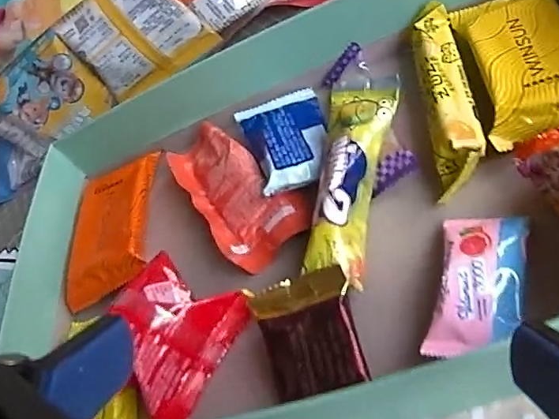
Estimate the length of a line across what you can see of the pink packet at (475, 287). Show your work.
True span ≈ 3.4 cm
Edges: (441, 285), (522, 290)
Span in the image = sqrt((522 - 441)^2 + (290 - 285)^2) = 81 px
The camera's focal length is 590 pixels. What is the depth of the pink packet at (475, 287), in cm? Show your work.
Distance = focal length * true span / span in the image = 590 * 3.4 / 81 = 24.8 cm
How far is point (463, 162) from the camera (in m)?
0.277
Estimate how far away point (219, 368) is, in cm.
28.7
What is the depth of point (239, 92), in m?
0.388
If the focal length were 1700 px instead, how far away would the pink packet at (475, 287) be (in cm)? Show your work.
Distance = focal length * true span / span in the image = 1700 * 3.4 / 81 = 71.4 cm
